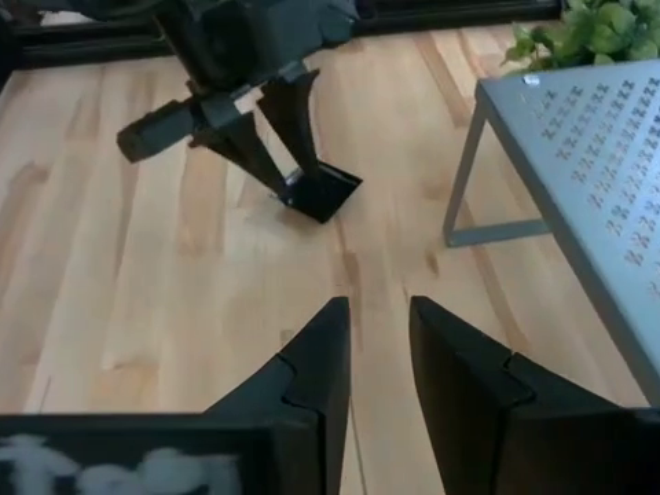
nearer item, the surface at (180, 212) vs the surface at (47, 87): surface at (180, 212)
the surface at (84, 25) distance to camera (cm): 59
the surface at (597, 109) camera distance (cm): 24
distance camera to the surface at (431, 113) (cm): 48
the surface at (431, 378) depth value (cm): 9
spatial distance the surface at (47, 87) to the surface at (431, 378) (cm): 62
